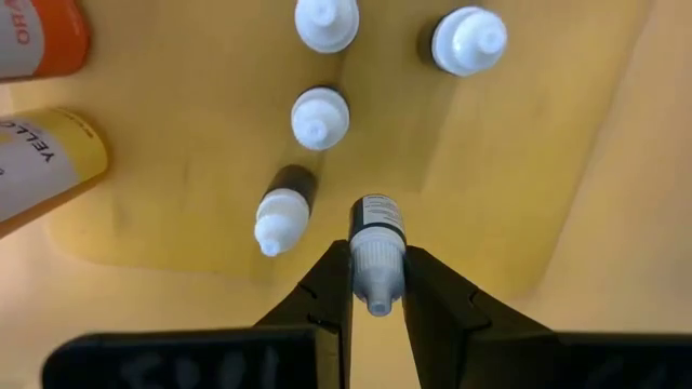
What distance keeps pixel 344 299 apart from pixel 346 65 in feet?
0.307

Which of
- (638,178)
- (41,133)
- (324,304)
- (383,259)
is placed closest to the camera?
(324,304)

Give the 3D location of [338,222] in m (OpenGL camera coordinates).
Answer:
(-0.004, -0.011, -0.158)

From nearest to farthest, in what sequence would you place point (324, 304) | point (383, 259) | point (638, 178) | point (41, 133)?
point (324, 304) < point (383, 259) < point (41, 133) < point (638, 178)

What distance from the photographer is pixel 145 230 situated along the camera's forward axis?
0.160 meters

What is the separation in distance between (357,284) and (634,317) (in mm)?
172

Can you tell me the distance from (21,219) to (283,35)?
0.104m

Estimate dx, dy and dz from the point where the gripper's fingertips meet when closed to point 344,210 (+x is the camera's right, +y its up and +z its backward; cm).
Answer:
(-1.2, 1.4, -4.6)

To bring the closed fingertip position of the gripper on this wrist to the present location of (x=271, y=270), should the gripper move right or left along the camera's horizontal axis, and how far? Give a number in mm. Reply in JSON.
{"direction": "left", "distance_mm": 47}

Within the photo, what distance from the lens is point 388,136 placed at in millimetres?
142

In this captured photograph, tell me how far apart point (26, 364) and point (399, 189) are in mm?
228

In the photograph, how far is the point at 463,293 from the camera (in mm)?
73

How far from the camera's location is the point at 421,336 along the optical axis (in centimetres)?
8.0

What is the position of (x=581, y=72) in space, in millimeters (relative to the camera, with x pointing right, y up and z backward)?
(88, 48, -132)

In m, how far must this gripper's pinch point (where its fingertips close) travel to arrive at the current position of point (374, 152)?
0.052

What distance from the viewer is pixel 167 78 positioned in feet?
0.436

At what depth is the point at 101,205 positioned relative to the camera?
0.508 ft

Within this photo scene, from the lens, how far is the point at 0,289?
17.4 cm

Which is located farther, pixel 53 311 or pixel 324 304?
pixel 53 311

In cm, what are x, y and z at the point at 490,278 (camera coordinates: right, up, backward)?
(6.9, -3.9, -17.0)

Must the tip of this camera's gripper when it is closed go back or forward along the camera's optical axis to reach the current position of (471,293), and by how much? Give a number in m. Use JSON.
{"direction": "back", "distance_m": 0.037}

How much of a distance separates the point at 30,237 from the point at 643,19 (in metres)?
0.270

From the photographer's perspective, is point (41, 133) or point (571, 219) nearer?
point (41, 133)

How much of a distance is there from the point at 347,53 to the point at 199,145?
0.070 meters

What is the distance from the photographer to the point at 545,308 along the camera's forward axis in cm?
17.7

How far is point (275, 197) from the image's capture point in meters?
0.119
